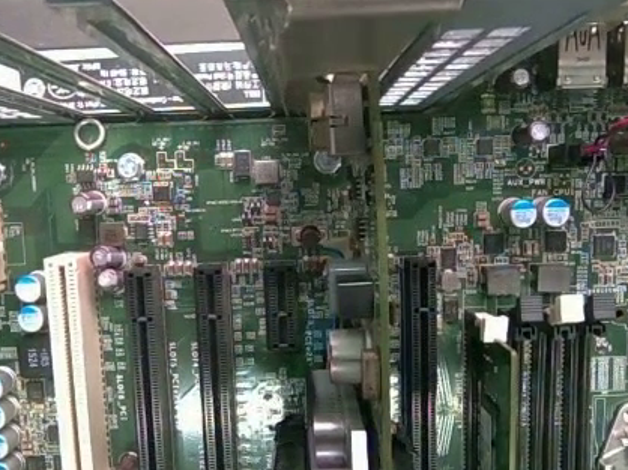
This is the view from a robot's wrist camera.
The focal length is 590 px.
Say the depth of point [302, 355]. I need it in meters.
0.180 meters.
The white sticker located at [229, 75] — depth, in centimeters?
12.6 centimeters.
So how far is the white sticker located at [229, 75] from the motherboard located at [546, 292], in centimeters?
11.1 centimeters.
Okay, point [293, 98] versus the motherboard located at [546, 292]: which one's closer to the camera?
Point [293, 98].
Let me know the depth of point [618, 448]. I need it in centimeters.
18.3 centimeters.
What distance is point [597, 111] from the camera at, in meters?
0.176 meters.
